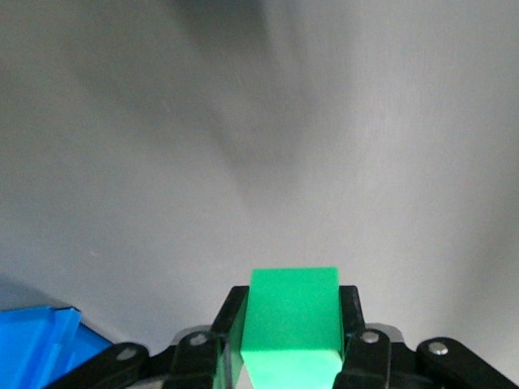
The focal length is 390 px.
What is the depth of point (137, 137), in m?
0.24
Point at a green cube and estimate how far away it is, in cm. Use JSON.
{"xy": [291, 324], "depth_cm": 13.4}
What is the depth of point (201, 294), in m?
0.39
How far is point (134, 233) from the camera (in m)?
0.31
